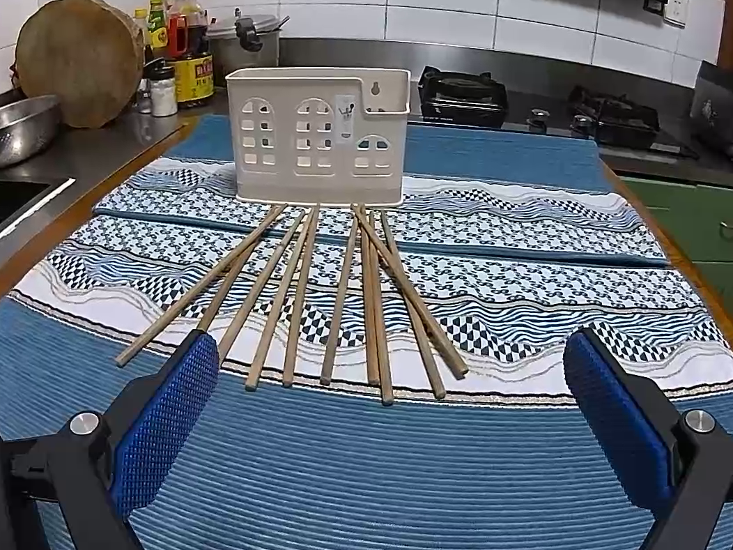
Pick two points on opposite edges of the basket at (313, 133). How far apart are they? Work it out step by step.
Real size ≈ 18.8 cm
Opposite edges: (232, 134), (405, 137)
Size in the image = sqrt((405 - 232)^2 + (137 - 134)^2) = 173 px
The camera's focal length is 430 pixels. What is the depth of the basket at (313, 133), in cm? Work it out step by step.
Distance from the camera = focal length * real size / size in the image = 430 * 18.8 / 173 = 46.7 cm
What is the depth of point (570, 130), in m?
0.906
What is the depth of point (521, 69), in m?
1.207
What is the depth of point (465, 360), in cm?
28.9
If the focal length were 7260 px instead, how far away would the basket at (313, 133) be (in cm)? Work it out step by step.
Distance from the camera = focal length * real size / size in the image = 7260 * 18.8 / 173 = 788.9 cm
